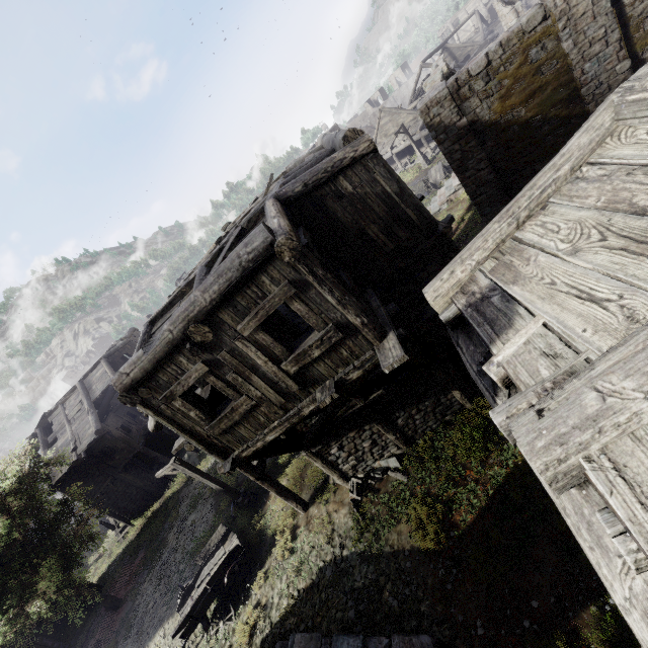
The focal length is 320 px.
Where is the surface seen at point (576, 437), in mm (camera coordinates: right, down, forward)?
(1264, 570, 1621)

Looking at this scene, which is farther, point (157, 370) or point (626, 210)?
point (157, 370)

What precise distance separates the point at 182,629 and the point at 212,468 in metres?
10.9

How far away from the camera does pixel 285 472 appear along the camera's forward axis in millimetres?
14828

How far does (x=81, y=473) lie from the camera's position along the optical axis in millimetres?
22797

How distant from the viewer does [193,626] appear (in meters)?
11.1

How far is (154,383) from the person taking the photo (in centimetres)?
647

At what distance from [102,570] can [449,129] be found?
35.9 metres

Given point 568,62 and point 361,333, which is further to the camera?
point 568,62

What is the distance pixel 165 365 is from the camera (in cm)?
630

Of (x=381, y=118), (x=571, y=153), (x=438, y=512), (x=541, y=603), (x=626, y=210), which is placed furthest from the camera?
(x=381, y=118)

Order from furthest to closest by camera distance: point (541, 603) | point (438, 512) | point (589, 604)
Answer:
1. point (438, 512)
2. point (541, 603)
3. point (589, 604)

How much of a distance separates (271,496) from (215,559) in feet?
9.96

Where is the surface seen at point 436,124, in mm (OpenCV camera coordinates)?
(4649, -8236, 13344)

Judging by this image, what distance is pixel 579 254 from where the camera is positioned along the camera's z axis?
237cm

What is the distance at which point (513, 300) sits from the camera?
2.74 meters

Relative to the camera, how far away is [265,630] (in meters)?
9.79

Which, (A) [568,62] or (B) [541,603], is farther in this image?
(A) [568,62]

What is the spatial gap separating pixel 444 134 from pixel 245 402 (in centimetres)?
1349

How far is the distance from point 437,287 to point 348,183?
4459 millimetres

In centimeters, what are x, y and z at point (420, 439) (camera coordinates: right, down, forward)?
(310, 372, 1040)

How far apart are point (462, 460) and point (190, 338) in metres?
7.59

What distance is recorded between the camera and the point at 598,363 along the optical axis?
5.55 ft
